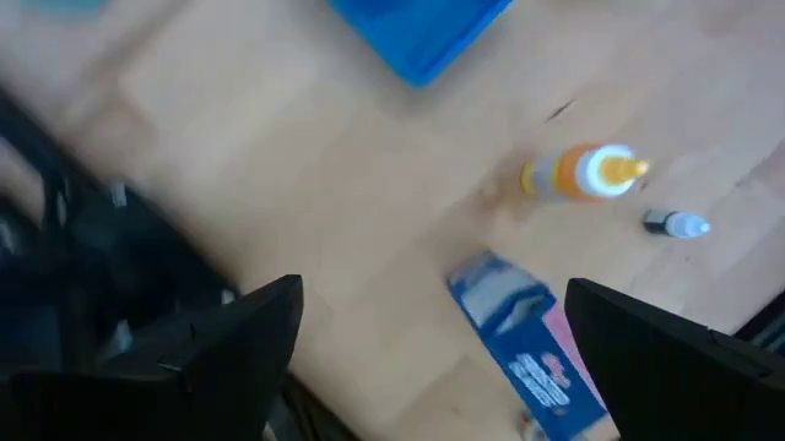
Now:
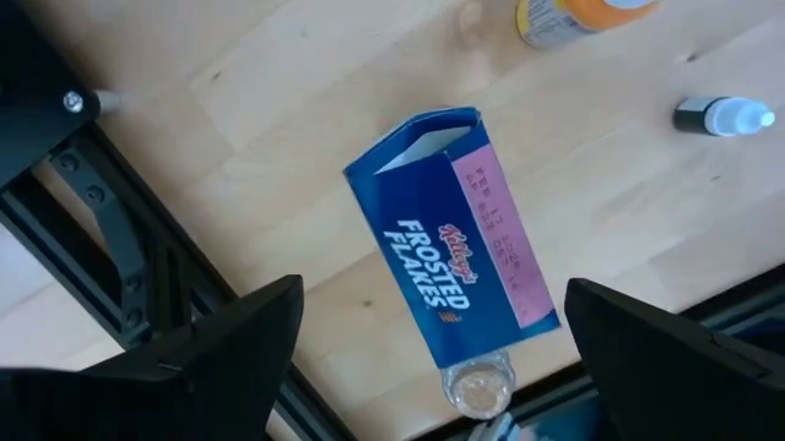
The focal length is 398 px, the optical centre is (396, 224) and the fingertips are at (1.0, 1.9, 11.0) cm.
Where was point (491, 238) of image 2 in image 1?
[572, 357]
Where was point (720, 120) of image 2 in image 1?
[676, 229]
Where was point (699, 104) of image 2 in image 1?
[659, 217]
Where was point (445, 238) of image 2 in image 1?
[547, 362]
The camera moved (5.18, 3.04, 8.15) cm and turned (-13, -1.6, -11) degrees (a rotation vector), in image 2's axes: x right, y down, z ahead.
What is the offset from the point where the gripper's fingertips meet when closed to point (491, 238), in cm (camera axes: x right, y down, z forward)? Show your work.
Match in image 1: (572, 357)
Lens distortion: small
Without the rotation = (572, 357) rotated by (13, 1.6, 11) degrees = (556, 294)
Shift in x = 556 - 491 = 65 px
Pixels from centre = 556 - 396 = 160 px
Depth = (focal length * move right - pixels from centre * move ahead) / shift = (398 * 5.18 - 160 * 8.15) / 65 = (2061.64 - 1304) / 65 = 757.64 / 65 = 11.7 cm
Right of the camera = (x - centre x) * depth / focal length = (491 - 396) * 11.7 / 398 = 2.8 cm
Down from the camera = (y - centre y) * depth / focal length = (238 - 224) * 11.7 / 398 = 0.4 cm
From the fingertips = (right, down, depth) - fingertips = (2.8, 0.4, 11.7) - (1.0, 1.9, 11.0) = (1.8, -1.5, 0.7) cm
If I closed now, would that point be between the fingertips? maybe
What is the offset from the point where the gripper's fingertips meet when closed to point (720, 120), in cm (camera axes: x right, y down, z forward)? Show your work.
Match in image 1: (676, 229)
Lens distortion: small
Without the rotation = (676, 229) rotated by (13, 1.6, 11) degrees = (698, 194)
Shift in y = 194 - 120 = 74 px
Pixels from centre = 194 - 224 = -30 px
Depth = (focal length * move down - pixels from centre * move ahead) / shift = (398 * 3.04 - (-30) * 8.15) / 74 = (1209.92 - (-244.5)) / 74 = 1454.42 / 74 = 19.7 cm
Right of the camera ≈ 16.3 cm
Down from the camera ≈ -5.2 cm
From the fingertips = (right, down, depth) - fingertips = (16.3, -5.2, 19.7) - (1.0, 1.9, 11.0) = (15.3, -7.1, 8.7) cm
If I closed now, would that point be between the fingertips? no
